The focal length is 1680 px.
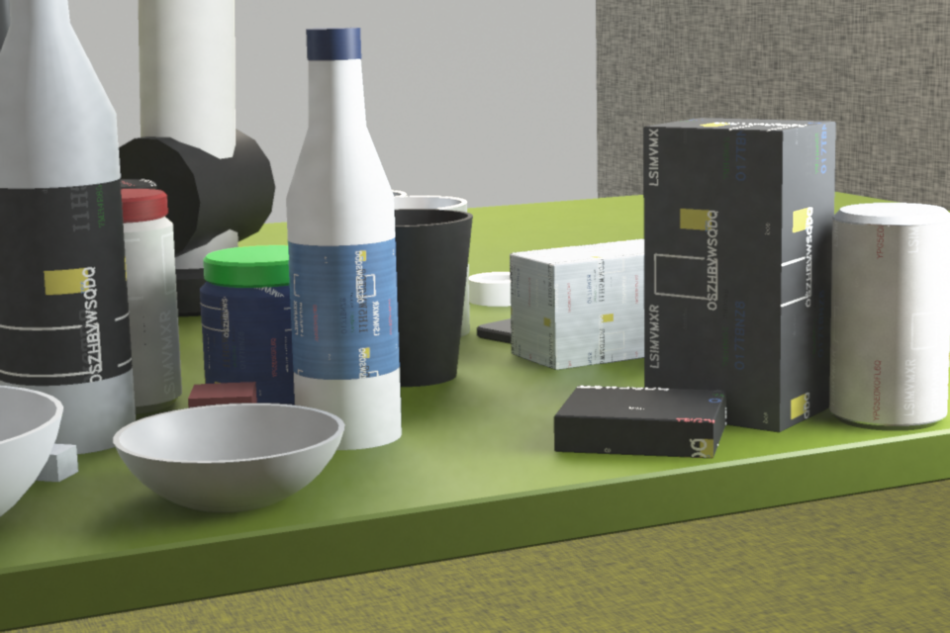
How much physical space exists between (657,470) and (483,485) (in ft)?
0.307

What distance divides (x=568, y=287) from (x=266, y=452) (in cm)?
29.7

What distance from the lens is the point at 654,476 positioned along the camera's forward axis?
2.870 ft

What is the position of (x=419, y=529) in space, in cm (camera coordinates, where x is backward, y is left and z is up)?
(-82.6, 2.8, -10.5)

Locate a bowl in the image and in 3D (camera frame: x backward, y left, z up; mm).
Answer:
(230, 442), at (-891, 130, -67)

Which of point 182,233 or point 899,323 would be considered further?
point 182,233

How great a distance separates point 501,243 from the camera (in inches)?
66.38

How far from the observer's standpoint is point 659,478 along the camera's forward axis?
87.6 cm

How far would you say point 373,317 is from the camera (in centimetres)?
92.6

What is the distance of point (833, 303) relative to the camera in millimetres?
959

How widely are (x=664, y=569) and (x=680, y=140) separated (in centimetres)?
191.1

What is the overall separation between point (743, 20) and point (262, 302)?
4.783 meters

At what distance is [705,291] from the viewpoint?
960 mm

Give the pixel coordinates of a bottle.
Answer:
(342, 254)

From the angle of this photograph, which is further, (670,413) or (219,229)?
(219,229)

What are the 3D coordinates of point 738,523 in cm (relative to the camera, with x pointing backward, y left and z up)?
(-300.8, -47.3, -37.2)

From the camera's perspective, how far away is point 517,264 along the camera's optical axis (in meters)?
1.148

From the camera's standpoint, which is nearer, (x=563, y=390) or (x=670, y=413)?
(x=670, y=413)

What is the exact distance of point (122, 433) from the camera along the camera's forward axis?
0.845 metres
